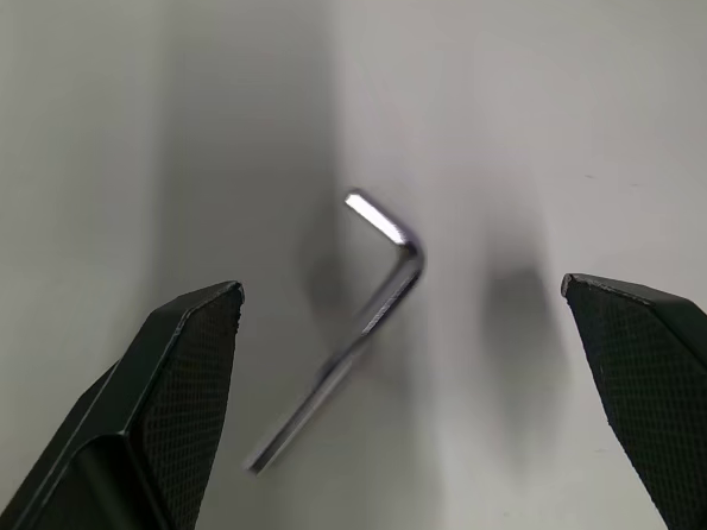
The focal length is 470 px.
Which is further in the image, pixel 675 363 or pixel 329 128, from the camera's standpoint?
pixel 329 128

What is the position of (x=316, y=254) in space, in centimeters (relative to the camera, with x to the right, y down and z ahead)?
(-0.9, -0.3, 12.0)

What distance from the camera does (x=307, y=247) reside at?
0.12m

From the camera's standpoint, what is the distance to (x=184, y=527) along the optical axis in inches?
2.62

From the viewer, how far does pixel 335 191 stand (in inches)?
4.90

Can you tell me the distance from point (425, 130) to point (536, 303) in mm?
55

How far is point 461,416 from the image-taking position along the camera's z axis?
0.12m

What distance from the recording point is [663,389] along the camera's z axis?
70 mm

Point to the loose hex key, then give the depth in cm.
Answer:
[364,320], 11.8 cm

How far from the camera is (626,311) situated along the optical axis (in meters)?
0.08

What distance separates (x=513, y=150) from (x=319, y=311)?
6.9cm

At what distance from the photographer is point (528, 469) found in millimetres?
114

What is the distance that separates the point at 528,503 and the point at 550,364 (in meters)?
0.03

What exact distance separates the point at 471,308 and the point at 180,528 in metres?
0.08

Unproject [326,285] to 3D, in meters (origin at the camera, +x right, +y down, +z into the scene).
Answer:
(-0.007, 0.005, 0.119)

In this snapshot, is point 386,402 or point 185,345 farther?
point 386,402

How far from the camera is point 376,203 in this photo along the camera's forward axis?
12.4 centimetres
